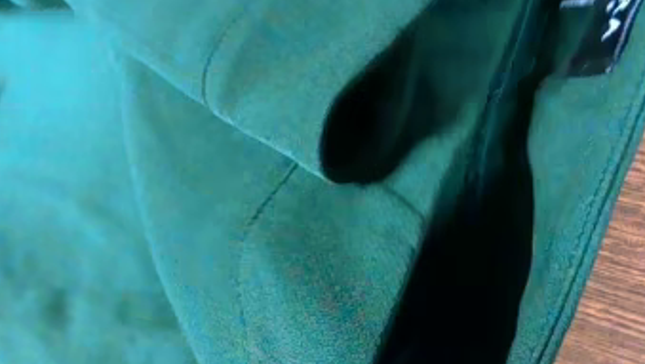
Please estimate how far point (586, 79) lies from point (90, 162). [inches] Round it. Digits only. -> 7
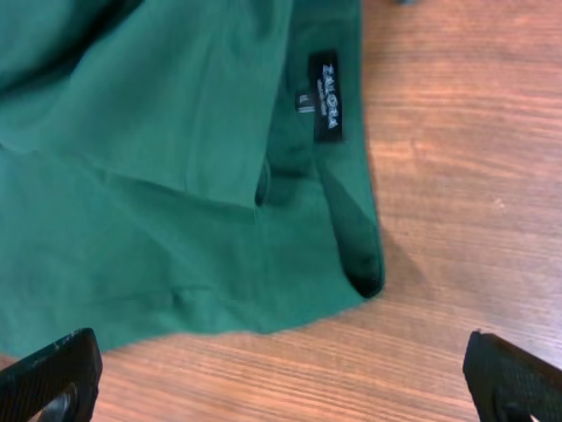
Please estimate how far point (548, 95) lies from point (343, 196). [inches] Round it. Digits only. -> 4
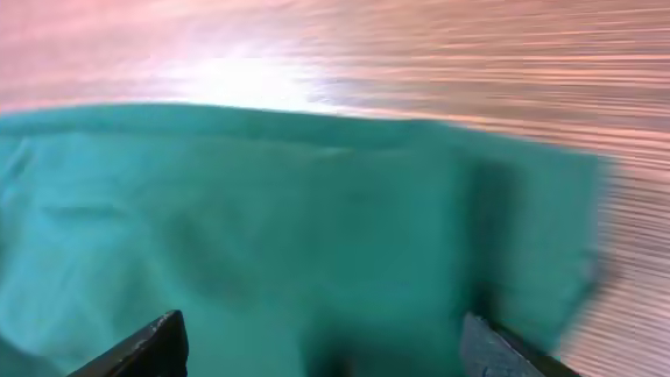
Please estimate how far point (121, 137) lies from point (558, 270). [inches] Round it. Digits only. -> 10
